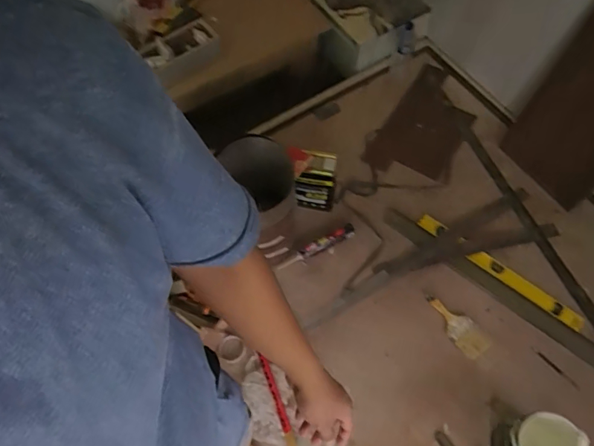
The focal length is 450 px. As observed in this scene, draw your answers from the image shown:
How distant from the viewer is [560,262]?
5.074 feet

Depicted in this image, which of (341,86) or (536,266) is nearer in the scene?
(536,266)

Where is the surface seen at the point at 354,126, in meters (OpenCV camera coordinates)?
(0.230, -0.384, 1.803)

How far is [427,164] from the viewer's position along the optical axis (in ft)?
5.80

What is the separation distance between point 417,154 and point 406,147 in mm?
52

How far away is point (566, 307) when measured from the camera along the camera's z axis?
1.47m

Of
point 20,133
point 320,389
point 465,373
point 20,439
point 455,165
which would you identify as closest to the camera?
point 20,133

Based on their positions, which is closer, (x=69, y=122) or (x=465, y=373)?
(x=69, y=122)

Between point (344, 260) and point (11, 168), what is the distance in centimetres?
143.5

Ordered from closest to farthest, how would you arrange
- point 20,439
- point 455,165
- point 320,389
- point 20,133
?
point 20,133 < point 20,439 < point 320,389 < point 455,165

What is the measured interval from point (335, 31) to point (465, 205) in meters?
0.87

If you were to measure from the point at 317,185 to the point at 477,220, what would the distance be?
606 mm

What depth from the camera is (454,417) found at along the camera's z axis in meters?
1.35

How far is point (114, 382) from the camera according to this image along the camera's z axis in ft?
0.84

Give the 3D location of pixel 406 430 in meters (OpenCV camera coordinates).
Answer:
(0.328, 0.622, 1.356)

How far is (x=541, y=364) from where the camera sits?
1.39 metres

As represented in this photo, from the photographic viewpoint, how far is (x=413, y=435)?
1.35 m

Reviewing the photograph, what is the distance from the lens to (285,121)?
1.90 metres

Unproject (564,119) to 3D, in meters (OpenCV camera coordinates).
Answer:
(0.956, -0.368, 1.616)

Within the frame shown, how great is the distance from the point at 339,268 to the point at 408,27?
97.4 cm

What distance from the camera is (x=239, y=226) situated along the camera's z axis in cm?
34.7

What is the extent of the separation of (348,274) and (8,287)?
55.86 inches

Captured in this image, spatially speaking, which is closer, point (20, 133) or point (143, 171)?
point (20, 133)
